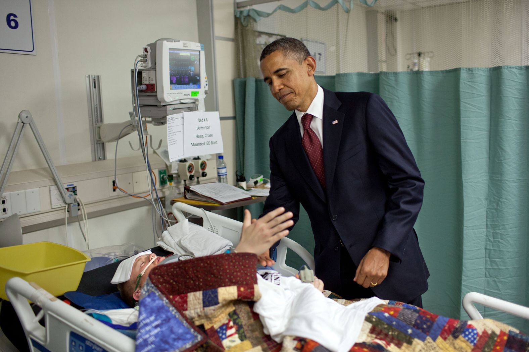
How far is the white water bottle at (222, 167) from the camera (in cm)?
330.2
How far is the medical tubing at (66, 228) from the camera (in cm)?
257.2
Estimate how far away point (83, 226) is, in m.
2.68
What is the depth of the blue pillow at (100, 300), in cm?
179.9
